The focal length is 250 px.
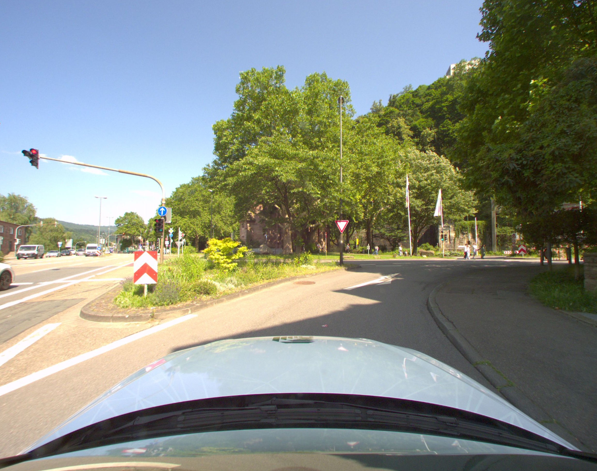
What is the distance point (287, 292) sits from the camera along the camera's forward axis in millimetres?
7677

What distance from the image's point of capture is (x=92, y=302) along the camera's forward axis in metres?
6.52

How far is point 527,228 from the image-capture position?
7.84 m

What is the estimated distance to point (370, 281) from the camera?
9.48 meters

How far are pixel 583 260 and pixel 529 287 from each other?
1.48 metres

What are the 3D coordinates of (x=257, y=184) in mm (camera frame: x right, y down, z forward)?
(-1838, -2219, 10964)

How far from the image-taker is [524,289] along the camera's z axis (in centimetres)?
667

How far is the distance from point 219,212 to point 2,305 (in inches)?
2891

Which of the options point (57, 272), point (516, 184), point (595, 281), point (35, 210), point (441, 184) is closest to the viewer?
point (595, 281)

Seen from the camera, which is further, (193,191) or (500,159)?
(193,191)

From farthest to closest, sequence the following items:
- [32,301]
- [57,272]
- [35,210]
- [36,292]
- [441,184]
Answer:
[35,210] → [441,184] → [57,272] → [36,292] → [32,301]

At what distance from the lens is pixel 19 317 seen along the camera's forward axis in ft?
16.5

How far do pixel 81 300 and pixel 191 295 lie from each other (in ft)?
11.6

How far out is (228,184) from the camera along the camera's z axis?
37.1 feet

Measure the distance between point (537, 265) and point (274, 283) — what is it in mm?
13225

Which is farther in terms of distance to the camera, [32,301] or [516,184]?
[32,301]

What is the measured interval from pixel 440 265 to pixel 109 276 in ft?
60.7

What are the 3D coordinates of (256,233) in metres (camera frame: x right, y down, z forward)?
(-8.87, -0.36, 51.20)

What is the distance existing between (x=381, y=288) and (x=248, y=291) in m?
4.31

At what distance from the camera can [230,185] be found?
11.5 m

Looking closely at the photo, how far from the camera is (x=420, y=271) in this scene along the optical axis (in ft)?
40.4

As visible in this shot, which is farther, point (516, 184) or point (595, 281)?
point (516, 184)

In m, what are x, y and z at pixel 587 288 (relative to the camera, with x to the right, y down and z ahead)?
(5.59, 1.02, 5.04)
